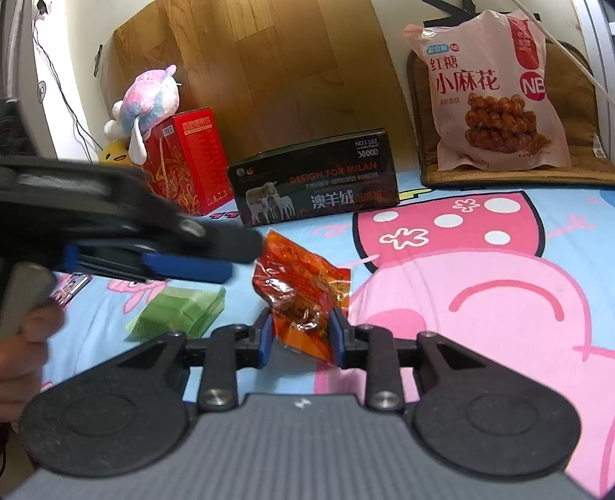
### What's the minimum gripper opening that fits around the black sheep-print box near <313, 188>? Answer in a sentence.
The real-world width of the black sheep-print box near <313, 188> is close to 88 mm.

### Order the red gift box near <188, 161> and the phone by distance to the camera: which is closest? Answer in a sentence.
Between the red gift box near <188, 161> and the phone, the one that comes first in depth is the phone.

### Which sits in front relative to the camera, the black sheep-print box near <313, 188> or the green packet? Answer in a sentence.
In this photo, of the black sheep-print box near <313, 188> and the green packet, the one closer to the camera is the green packet.

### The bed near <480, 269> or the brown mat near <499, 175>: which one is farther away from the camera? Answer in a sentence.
Of the bed and the brown mat, the more remote from the camera is the brown mat.

